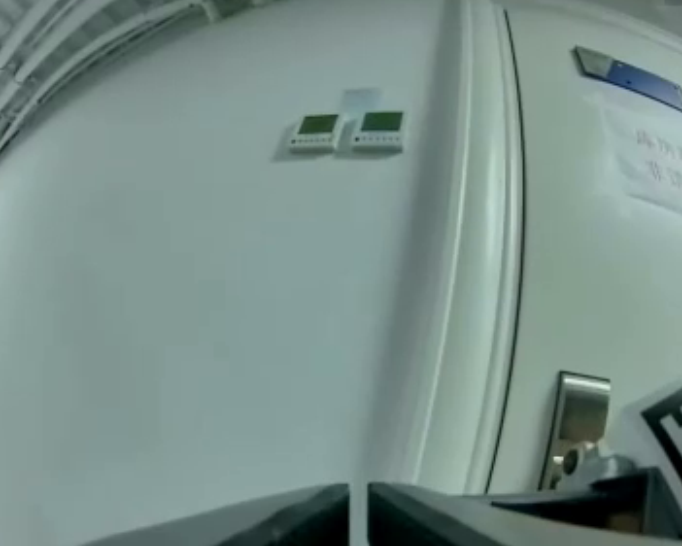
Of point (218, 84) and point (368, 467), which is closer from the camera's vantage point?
point (368, 467)

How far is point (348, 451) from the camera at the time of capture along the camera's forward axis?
11.77 inches

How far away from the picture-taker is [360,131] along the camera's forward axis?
18.77 inches

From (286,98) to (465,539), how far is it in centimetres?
69.7

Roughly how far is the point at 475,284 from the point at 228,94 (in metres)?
0.694

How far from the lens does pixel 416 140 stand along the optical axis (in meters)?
0.452

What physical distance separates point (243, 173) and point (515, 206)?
442 millimetres

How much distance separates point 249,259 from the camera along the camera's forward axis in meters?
0.443

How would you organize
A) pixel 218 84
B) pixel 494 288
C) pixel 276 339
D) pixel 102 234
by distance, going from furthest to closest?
1. pixel 218 84
2. pixel 102 234
3. pixel 276 339
4. pixel 494 288

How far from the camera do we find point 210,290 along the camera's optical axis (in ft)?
1.449

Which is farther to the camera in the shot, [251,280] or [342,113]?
[342,113]

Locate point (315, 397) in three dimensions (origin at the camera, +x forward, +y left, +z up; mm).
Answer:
(336, 33, -151)

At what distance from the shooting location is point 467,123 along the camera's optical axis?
416 mm

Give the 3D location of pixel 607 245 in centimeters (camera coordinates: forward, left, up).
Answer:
(31.5, -35.2, 5.6)

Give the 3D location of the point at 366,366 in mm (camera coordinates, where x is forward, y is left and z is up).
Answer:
(336, -30, -111)

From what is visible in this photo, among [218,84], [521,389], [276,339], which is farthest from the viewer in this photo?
[218,84]

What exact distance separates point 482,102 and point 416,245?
0.286 meters

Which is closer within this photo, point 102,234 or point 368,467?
point 368,467

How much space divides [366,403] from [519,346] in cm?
19.5

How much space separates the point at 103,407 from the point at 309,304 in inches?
17.47

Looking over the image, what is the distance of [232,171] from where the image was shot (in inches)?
21.01

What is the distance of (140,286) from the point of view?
49.4 centimetres

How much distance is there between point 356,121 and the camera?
0.493 m
